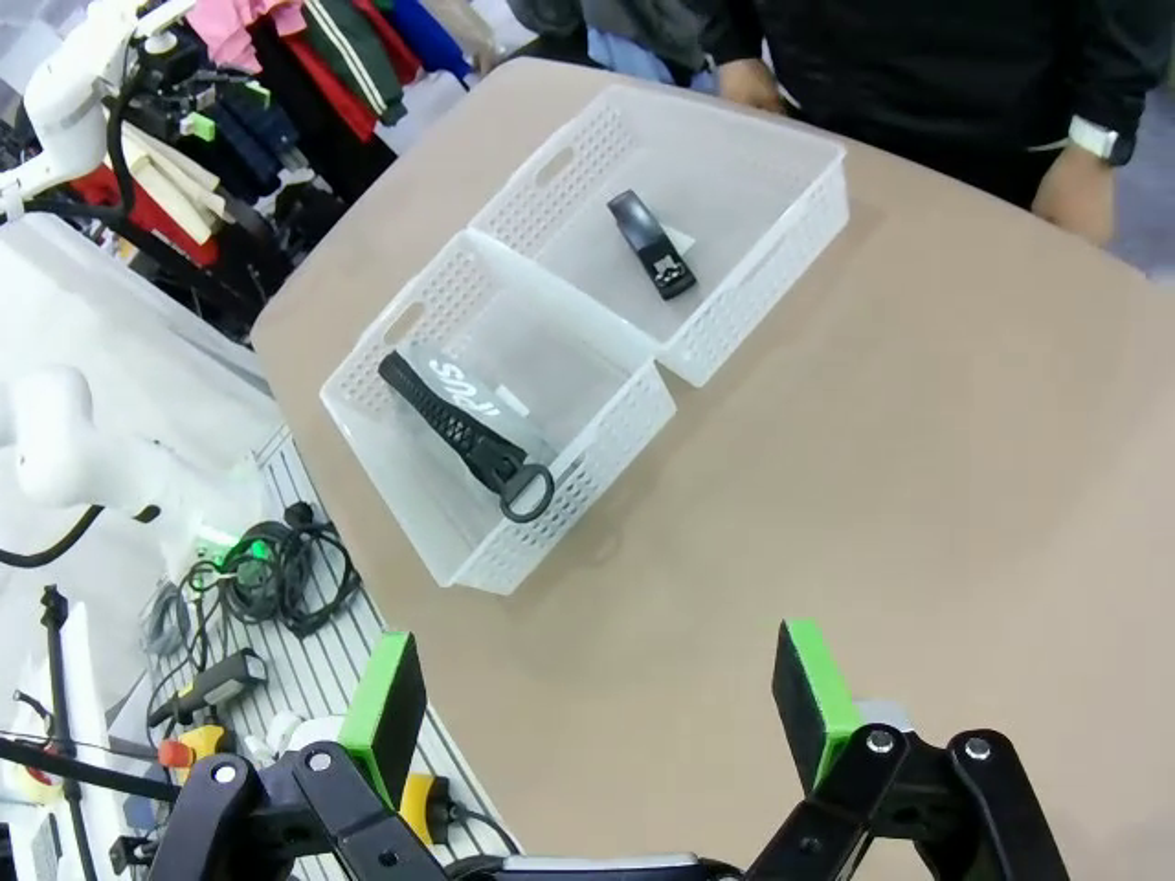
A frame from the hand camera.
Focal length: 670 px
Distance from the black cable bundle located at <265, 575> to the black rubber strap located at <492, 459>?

Around 56.3 centimeters.

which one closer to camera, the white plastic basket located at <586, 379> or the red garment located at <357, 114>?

The white plastic basket, it seems.

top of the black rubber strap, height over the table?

It reaches 9.7 centimeters.

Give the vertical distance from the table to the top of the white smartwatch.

Its top is 2.1 centimeters up.

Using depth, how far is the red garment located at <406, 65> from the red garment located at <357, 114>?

My estimate is 21.5 centimeters.

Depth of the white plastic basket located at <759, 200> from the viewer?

Around 54.5 centimeters.

